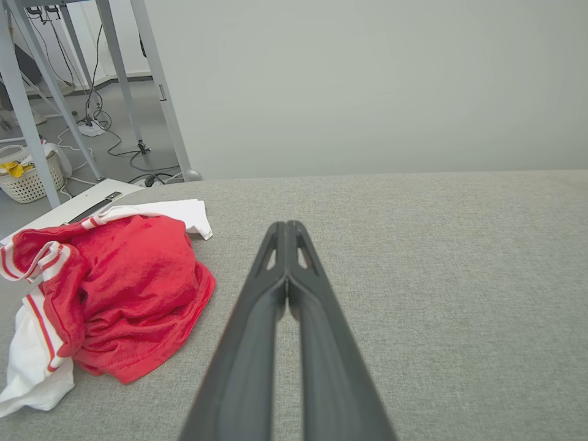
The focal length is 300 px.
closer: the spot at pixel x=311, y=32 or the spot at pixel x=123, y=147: spot at pixel x=311, y=32
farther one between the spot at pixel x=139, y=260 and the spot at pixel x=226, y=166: spot at pixel x=226, y=166
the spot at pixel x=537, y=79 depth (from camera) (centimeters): 50.2
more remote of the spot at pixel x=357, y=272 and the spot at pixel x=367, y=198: spot at pixel x=367, y=198
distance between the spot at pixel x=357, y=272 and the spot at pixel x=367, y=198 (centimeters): 12.8
